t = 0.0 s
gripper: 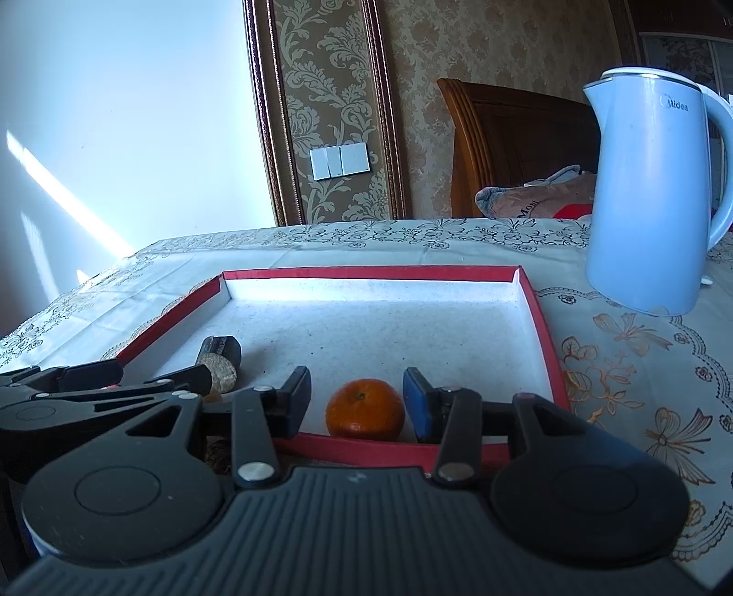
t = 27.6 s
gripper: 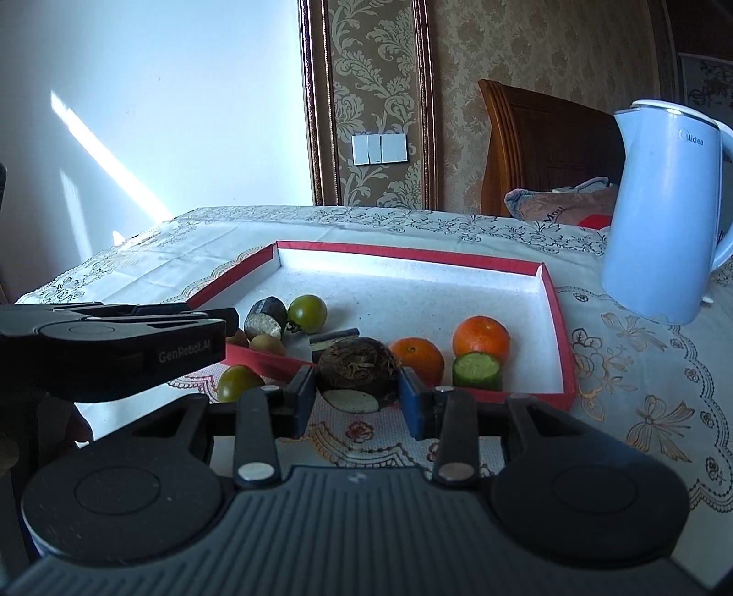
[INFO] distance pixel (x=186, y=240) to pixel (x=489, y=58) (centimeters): 119.6
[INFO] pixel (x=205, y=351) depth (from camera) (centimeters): 13.0
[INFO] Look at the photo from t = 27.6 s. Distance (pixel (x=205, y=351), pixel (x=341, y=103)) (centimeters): 92.4
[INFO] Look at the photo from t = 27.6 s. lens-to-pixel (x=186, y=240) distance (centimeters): 57.7
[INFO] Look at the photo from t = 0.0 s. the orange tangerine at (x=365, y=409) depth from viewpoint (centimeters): 16.4
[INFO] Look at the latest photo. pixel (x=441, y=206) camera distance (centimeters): 116.1
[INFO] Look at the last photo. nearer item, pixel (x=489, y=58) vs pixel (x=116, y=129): pixel (x=116, y=129)
